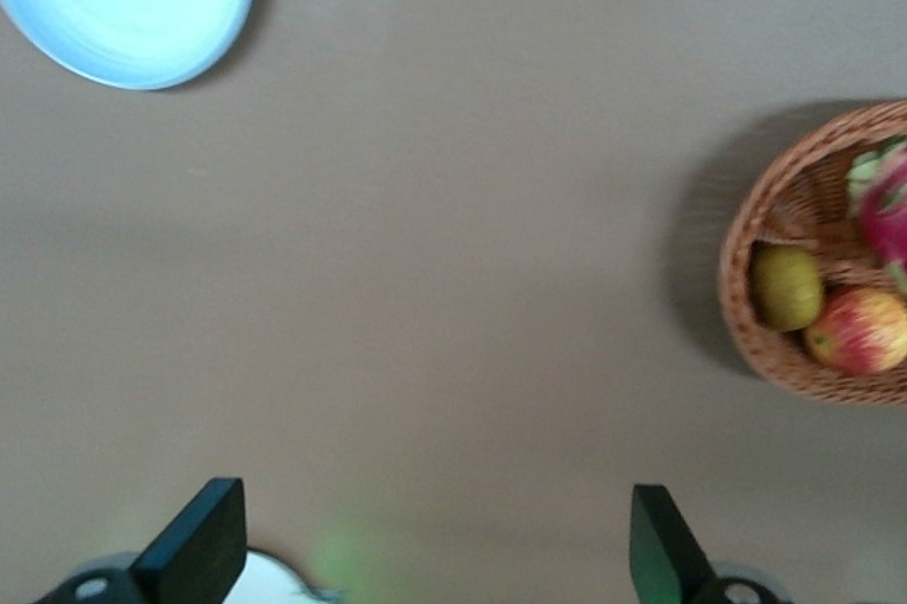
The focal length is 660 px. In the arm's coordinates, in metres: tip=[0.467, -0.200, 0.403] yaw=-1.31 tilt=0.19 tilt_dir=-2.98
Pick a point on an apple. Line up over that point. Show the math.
Apple: at (863, 333)
Spot straight below the gripper: (476, 213)
Gap right in the image ≈ 0.294 m
Gap up in the image ≈ -0.082 m
Image right, in the arm's axes = (cos(yaw), sin(yaw)) = (cos(-1.31), sin(-1.31)) = (0.258, -0.966)
Image up, in the arm's axes = (-sin(yaw), cos(yaw)) = (0.966, 0.258)
Move = gap right × image right + gap up × image up = 0.294 × (0.258, -0.966) + (-0.082) × (0.966, 0.258) = (-0.003, -0.305) m
Goal = tip + move = (0.467, -0.200) + (-0.003, -0.305) = (0.464, -0.505) m
Distance to move = √((-0.003)² + (-0.305)²) = 0.305 m
Lined up to begin with (within 0.02 m)? 0.305 ≥ 0.02, so no
